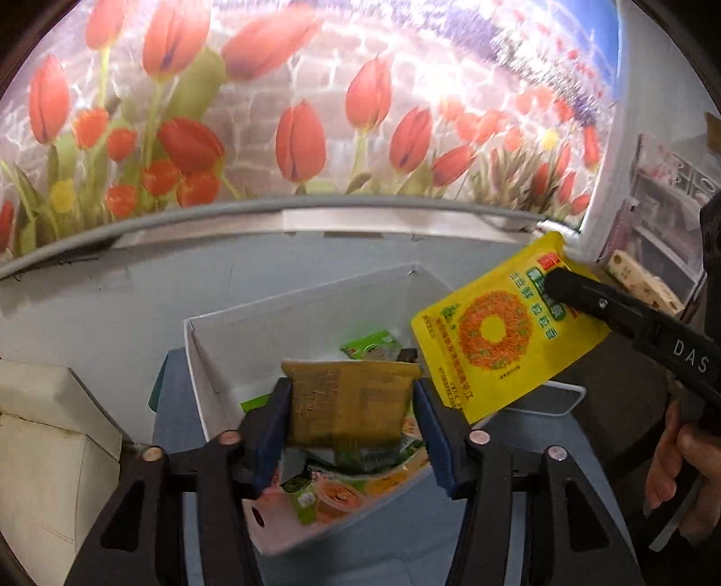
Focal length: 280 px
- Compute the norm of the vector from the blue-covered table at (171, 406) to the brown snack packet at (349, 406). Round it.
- about 11 in
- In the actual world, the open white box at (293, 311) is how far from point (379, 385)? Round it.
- about 8 in
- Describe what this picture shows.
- A gripper holds a brown packet over an open white box of packaged items on a blue-covered table, while another gripper on the right holds up a packet in front of a wall with a flower picture.
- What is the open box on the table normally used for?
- It is used for holding or storing things.
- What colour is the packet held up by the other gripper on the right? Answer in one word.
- Yellow
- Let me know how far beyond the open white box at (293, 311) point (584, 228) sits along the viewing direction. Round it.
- about 10 in
